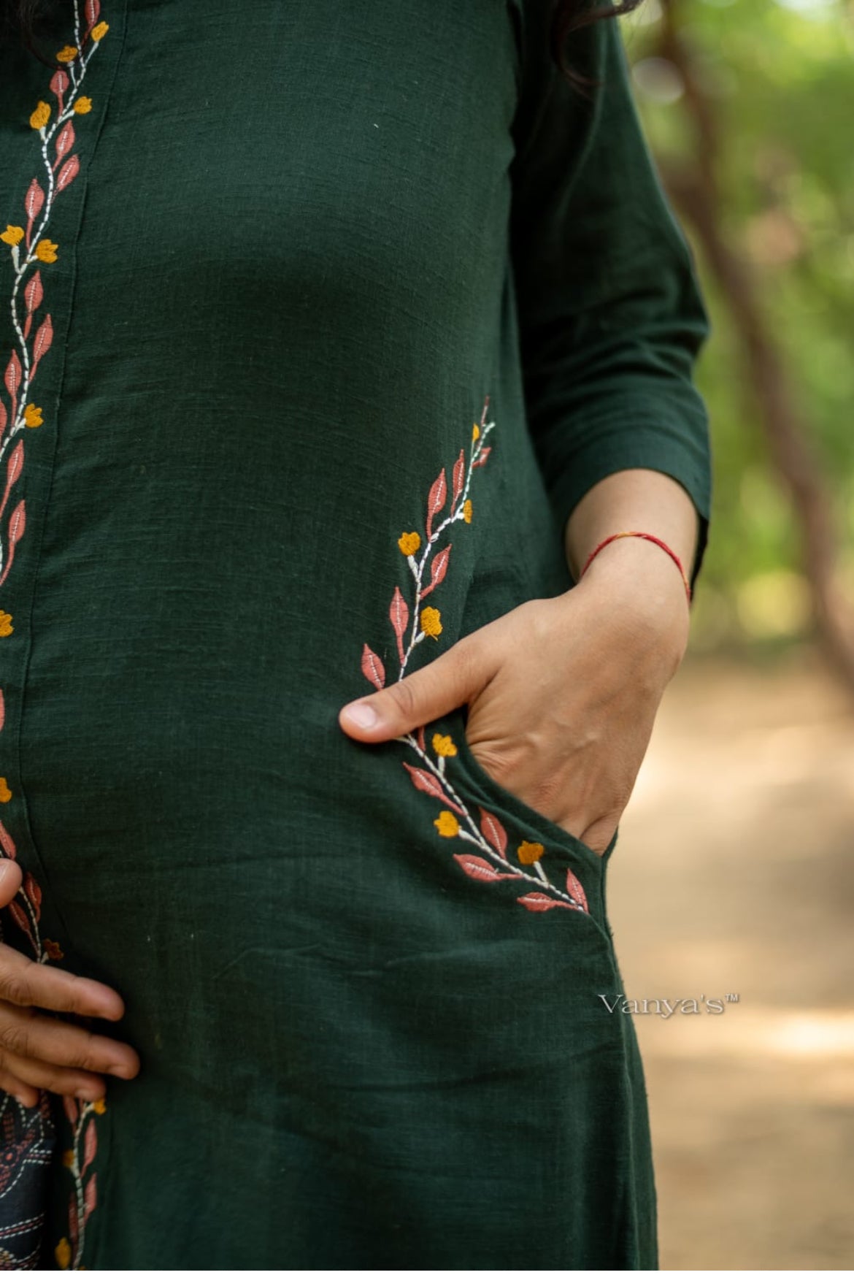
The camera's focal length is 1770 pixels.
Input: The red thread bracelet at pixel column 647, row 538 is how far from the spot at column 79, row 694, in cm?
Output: Approx. 28.0 cm
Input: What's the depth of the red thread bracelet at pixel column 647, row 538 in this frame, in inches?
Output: Approx. 33.4 in
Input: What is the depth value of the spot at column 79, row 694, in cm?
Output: Approx. 75.3 cm
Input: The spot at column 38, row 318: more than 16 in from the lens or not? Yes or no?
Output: Yes
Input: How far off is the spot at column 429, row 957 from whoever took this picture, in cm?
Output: Approx. 74.4 cm
